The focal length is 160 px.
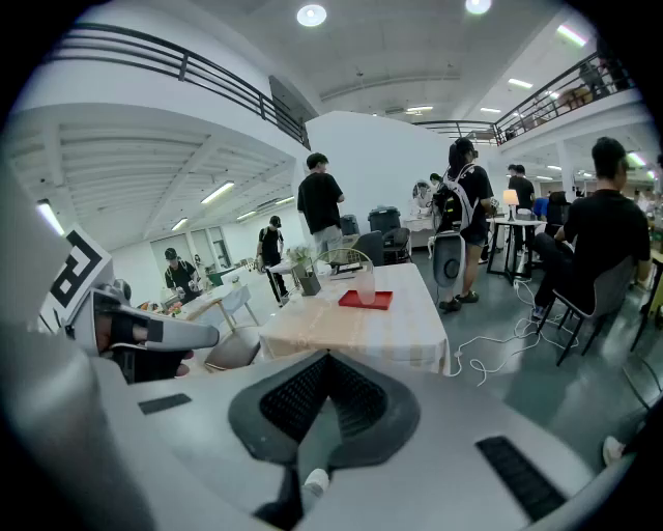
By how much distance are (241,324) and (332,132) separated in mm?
4344

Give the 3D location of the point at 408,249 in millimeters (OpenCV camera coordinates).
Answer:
(1467, -376, 2793)

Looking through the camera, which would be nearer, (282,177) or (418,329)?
(418,329)

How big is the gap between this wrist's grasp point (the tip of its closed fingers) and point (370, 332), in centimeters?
35.6

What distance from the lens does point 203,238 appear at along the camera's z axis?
450.0cm

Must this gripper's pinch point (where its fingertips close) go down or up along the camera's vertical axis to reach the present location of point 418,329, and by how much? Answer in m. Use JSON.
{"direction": "down", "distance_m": 0.108}

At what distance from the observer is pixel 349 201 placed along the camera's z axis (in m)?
3.256

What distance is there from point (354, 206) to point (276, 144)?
6.419 feet

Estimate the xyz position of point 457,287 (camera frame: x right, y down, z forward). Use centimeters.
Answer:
(147.9, 21.9, 154.7)

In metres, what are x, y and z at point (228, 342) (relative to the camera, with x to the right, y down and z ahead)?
(-0.703, 0.501, 0.895)

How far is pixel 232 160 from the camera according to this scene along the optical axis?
6.855 ft

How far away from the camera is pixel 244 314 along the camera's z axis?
2.587 meters

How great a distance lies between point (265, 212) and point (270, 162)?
2397mm

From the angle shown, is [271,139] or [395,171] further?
[395,171]

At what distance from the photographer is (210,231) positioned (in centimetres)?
451.6

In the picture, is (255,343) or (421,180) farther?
(421,180)

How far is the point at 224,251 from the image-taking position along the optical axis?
4831 mm

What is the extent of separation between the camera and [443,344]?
0.314 meters

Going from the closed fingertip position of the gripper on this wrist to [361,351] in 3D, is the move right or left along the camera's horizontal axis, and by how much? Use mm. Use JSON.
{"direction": "right", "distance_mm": 83}

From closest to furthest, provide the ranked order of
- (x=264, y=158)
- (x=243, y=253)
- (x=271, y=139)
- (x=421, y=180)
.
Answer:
1. (x=271, y=139)
2. (x=264, y=158)
3. (x=421, y=180)
4. (x=243, y=253)

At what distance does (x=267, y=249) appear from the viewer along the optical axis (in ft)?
7.980

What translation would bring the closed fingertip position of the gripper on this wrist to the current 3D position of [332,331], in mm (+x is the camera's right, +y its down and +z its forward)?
(8, 139, 356)

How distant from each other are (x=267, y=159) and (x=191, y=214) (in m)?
3.179

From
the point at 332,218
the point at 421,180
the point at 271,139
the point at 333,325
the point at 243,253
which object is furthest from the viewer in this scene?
the point at 243,253

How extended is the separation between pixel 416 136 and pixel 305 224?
3.177 meters

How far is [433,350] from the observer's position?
311 millimetres

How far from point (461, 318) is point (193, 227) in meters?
6.801
